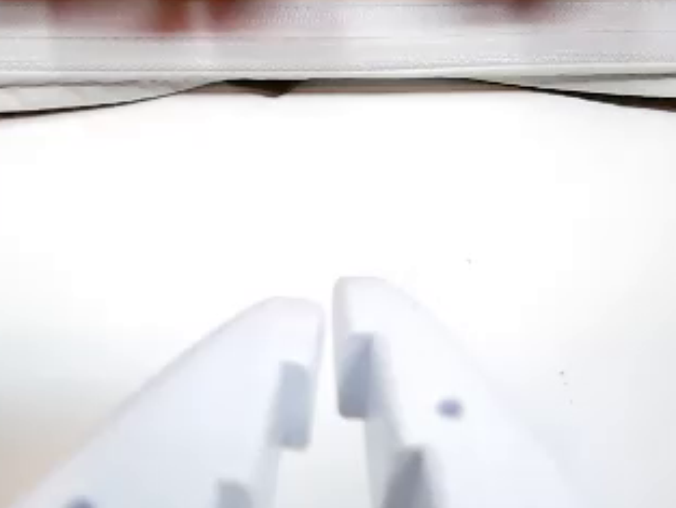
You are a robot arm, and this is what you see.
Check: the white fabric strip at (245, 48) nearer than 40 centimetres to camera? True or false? true
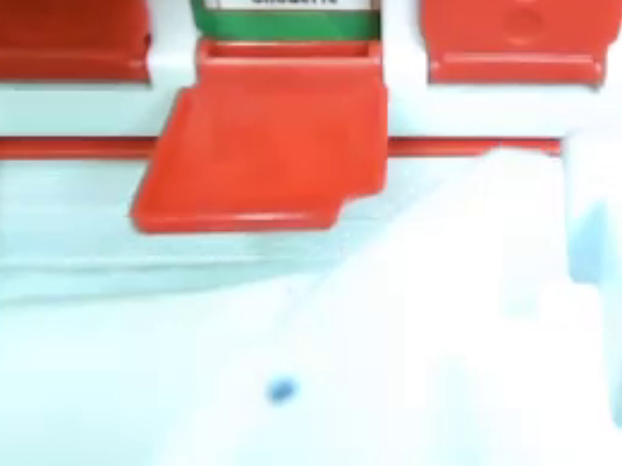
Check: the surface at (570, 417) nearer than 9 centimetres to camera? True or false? false
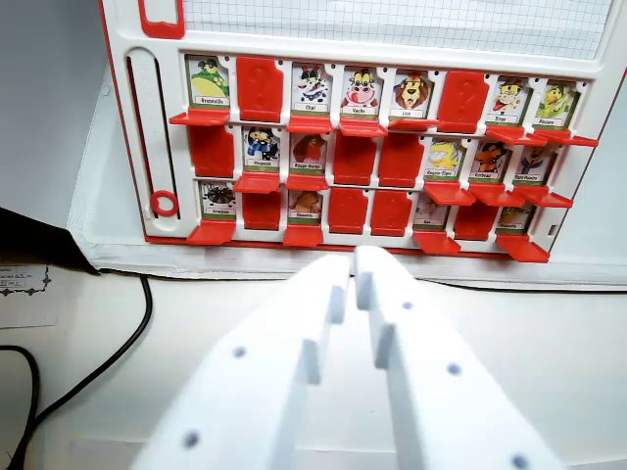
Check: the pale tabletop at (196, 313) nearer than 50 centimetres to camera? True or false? true
